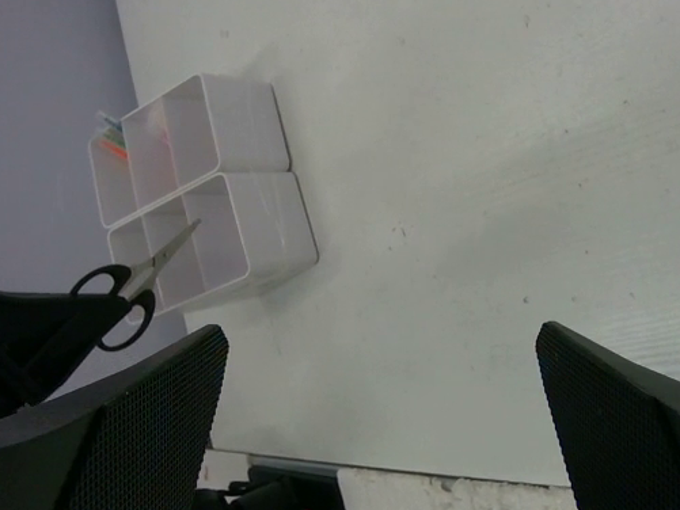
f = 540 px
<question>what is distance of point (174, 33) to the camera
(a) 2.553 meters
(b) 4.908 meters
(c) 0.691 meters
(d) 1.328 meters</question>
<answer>c</answer>
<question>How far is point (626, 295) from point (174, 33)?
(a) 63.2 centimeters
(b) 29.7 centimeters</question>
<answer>a</answer>
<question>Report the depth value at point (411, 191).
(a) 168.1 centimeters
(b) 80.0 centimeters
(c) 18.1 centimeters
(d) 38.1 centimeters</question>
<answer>d</answer>
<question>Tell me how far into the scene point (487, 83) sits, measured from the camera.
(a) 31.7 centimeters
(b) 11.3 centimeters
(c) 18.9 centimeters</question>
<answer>a</answer>
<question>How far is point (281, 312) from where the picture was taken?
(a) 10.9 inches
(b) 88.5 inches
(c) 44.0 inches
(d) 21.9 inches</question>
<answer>d</answer>
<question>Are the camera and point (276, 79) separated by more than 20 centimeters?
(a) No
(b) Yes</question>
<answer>b</answer>
